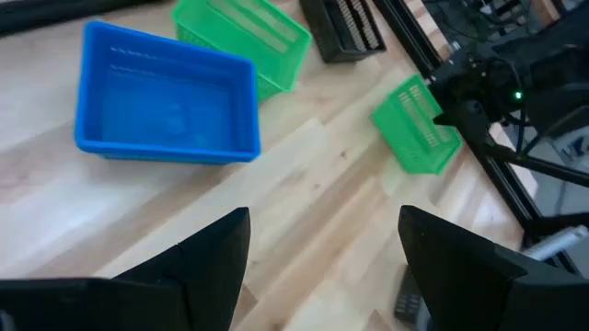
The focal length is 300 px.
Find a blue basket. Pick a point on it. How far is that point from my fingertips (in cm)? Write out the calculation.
Where the fingertips would meet: at (325, 220), depth ≈ 11.0 cm
Blue basket: at (166, 96), depth ≈ 32.7 cm
Forward = object depth - fingertip depth = 32.7 - 11.0 = 21.7 cm
Right of the fingertips ≈ -15.5 cm
Down from the fingertips ≈ -9.9 cm
Straight-line distance = √(forward² + right² + down²) = √(21.7² + (-15.5)² + (-9.9)²) = 28.4 cm
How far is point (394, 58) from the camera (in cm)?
62.0
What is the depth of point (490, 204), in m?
0.658
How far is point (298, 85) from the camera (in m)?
0.457
